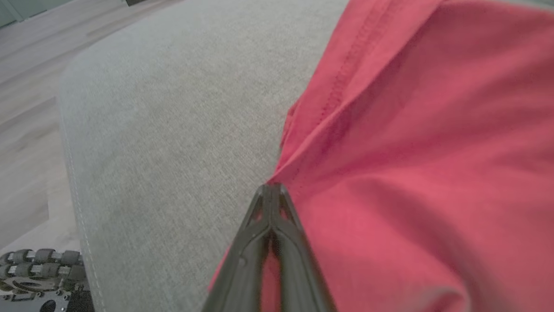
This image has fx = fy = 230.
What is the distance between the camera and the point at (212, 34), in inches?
11.3 inches
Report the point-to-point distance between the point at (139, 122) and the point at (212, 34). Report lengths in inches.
5.9 inches
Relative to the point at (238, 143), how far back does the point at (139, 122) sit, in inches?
1.8 inches
